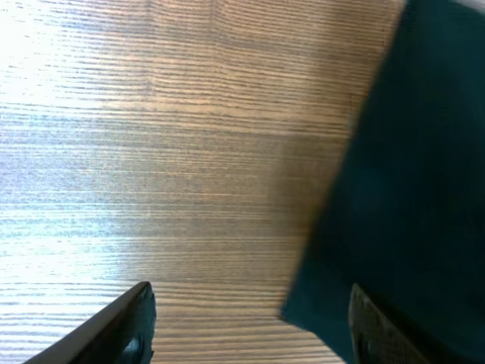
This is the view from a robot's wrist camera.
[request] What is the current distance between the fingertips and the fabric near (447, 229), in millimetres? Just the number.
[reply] 233
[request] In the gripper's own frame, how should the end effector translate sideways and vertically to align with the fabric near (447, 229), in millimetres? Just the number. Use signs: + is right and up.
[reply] (158, -79)
